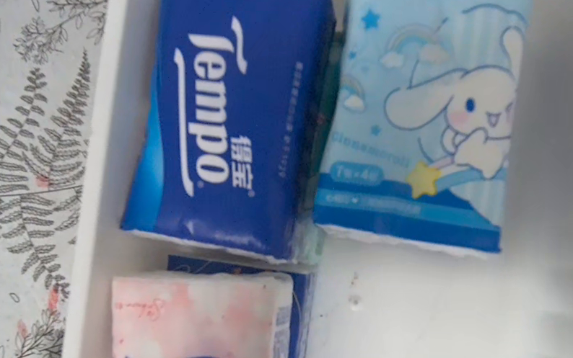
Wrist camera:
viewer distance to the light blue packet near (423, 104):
5.2 inches
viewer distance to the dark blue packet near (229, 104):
5.4 inches
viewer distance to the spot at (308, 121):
5.5 inches
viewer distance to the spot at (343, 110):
5.2 inches
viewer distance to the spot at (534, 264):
7.1 inches
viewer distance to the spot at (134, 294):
5.3 inches
